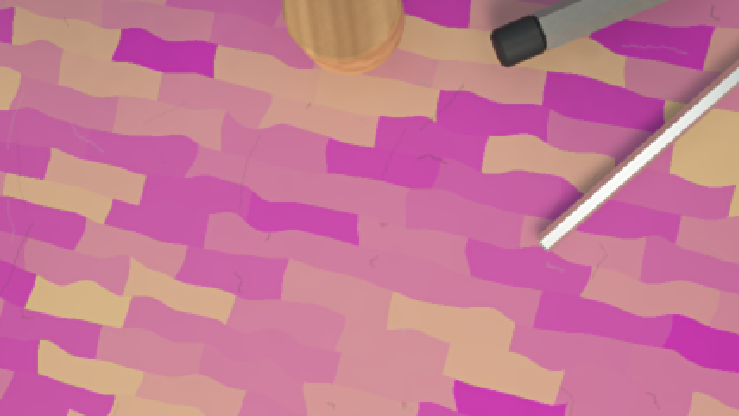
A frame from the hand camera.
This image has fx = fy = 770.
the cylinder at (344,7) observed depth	17.7 centimetres
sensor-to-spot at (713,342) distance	19.3 centimetres
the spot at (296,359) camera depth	20.2 centimetres
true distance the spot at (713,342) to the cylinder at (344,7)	12.0 centimetres
